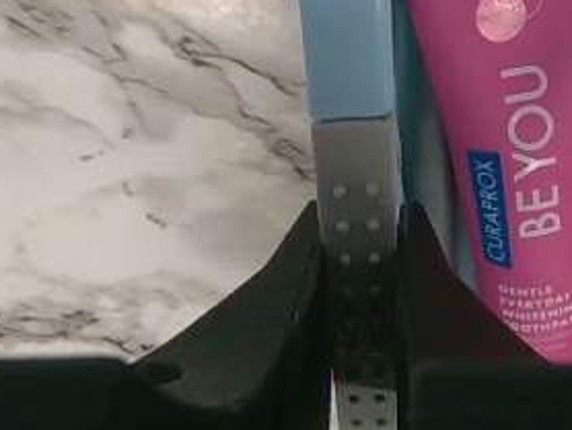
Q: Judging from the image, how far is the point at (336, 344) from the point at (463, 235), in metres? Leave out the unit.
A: 0.090
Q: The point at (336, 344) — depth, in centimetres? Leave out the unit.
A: 11.2
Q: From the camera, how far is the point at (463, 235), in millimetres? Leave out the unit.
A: 193
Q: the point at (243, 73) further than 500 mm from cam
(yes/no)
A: no
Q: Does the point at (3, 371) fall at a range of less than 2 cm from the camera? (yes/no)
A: no
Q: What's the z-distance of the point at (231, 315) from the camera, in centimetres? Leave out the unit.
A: 9.7
